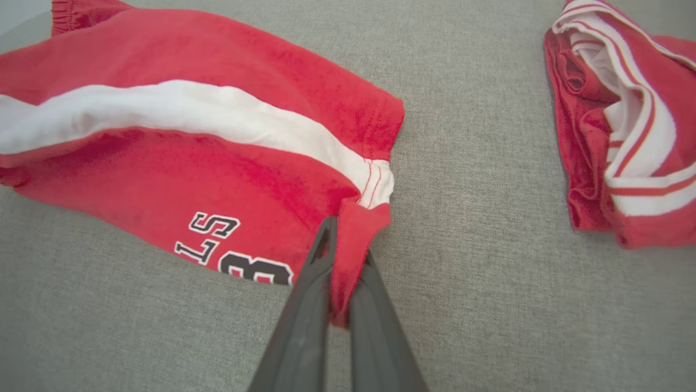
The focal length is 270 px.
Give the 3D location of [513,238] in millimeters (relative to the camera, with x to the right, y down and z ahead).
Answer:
(86, 12, 137)

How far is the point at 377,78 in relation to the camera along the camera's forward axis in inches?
7.64

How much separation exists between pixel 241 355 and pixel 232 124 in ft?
0.366

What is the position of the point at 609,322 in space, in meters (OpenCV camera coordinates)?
(0.122, 0.050, 0.117)

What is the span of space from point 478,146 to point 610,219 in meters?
0.074

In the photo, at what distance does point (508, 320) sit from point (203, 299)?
0.156 metres

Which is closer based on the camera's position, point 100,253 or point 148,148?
point 148,148

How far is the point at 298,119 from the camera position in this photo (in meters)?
0.130

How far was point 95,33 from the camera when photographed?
152 millimetres

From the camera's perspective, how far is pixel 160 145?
0.456ft

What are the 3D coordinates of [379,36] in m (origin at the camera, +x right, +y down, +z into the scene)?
(0.027, -0.150, 0.220)

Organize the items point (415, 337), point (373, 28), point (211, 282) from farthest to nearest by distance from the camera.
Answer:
point (373, 28) → point (211, 282) → point (415, 337)

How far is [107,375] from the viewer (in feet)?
0.443

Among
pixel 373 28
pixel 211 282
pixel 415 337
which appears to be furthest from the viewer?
pixel 373 28

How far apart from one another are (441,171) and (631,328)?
0.384ft

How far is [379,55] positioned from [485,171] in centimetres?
12.7

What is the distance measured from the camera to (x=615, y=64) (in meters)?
0.141

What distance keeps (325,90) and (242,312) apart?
13.5cm

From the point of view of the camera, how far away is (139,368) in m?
0.134

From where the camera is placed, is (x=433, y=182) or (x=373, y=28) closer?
(x=433, y=182)

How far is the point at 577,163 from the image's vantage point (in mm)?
145

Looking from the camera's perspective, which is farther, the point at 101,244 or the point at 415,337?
the point at 101,244

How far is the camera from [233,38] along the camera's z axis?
15.1cm
